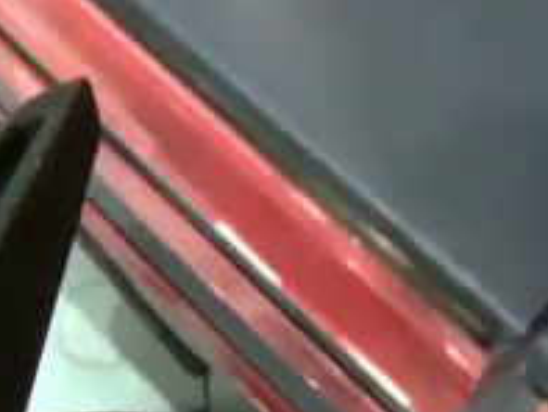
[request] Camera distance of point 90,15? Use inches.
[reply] Its depth is about 11.4 inches.
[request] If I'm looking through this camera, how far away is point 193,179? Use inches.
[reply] Around 11.5 inches.
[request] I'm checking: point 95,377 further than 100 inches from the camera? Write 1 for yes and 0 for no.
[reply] 0
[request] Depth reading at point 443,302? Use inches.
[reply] About 9.2 inches from the camera.
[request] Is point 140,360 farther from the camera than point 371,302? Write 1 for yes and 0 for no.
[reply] 1
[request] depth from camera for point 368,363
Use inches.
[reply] I'd estimate 10.6 inches.
